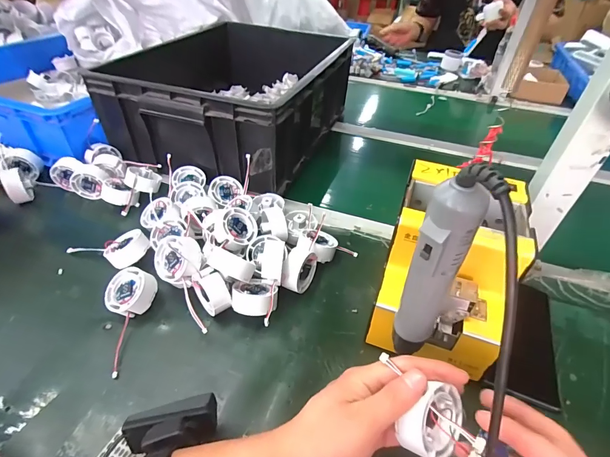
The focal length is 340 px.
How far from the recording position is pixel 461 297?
1.068 ft

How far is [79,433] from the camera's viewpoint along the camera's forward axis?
0.316m

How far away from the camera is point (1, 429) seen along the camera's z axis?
0.314 meters

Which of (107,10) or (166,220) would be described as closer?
(166,220)

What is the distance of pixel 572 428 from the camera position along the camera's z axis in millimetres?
335

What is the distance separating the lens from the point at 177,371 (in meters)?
0.365

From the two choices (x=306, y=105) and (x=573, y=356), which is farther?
(x=306, y=105)

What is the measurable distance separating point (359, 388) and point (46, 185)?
0.625 m

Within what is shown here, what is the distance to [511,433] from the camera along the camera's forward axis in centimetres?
22.4

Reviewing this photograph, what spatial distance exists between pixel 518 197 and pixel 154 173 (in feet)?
1.759

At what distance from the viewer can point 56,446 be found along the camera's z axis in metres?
0.304

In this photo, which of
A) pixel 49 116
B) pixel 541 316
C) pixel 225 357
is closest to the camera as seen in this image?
pixel 225 357

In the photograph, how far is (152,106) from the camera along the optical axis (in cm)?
52.9

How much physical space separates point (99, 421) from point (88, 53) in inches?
36.29

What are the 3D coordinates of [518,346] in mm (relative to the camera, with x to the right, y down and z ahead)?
(248, 137, 399)

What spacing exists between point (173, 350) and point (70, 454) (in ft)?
0.393

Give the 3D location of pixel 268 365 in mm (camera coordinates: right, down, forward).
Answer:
(-39, 146, 368)

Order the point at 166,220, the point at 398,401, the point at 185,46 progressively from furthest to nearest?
the point at 185,46
the point at 166,220
the point at 398,401

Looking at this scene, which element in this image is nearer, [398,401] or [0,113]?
[398,401]

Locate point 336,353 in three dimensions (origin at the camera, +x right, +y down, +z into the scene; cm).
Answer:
(3.5, 13.8, 38.1)

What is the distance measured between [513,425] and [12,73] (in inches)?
41.47

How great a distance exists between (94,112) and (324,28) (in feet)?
2.591

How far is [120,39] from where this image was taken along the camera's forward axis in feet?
2.825
